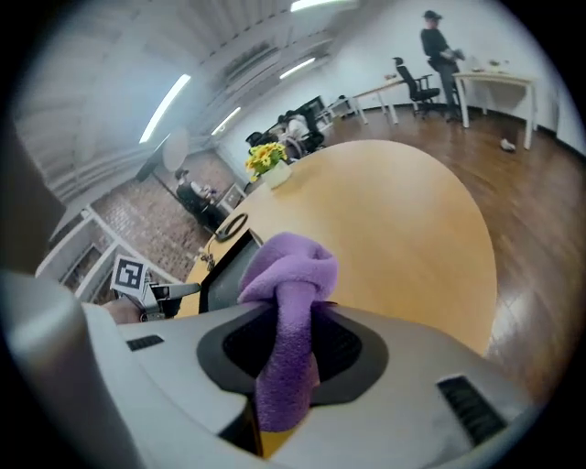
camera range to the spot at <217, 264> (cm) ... 36
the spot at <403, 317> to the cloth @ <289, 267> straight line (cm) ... 12
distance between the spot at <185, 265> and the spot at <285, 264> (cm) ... 274
